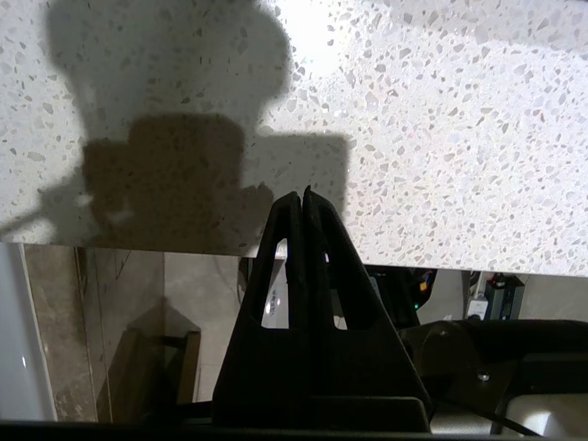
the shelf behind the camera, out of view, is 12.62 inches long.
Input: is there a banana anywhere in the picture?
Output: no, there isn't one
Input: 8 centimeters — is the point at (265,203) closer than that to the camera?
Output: no
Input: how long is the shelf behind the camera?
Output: the shelf behind the camera is 12.62 inches long.
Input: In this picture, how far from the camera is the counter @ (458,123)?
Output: roughly 18.4 centimeters
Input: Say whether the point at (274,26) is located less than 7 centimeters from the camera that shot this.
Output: no
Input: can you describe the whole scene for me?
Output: a black gripper with its fingers closed reaches up from the bottom of the view toward a light, speckled surface. shadows cover much of the left side of that surface, while the right side is brightly lit. below its edge you can see a tiled floor and some dark equipment.
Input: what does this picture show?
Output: it shows a black gripper pointing at the edge of an empty, speckled pale countertop with dark shadows falling across it.
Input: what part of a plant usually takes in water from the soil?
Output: the roots
